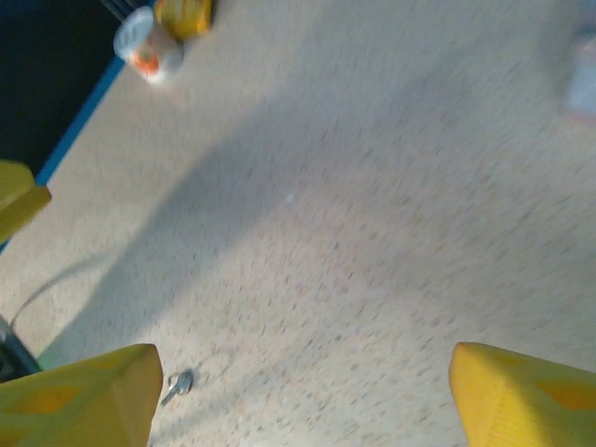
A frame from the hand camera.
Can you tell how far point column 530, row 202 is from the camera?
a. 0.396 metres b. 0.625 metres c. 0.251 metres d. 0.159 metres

c

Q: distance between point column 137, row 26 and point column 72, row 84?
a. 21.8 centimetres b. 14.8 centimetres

a

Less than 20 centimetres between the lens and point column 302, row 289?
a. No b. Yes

a

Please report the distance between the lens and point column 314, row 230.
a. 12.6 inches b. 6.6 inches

a

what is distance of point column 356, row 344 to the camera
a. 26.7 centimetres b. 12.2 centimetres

a

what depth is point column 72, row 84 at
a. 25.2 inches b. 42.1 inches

a

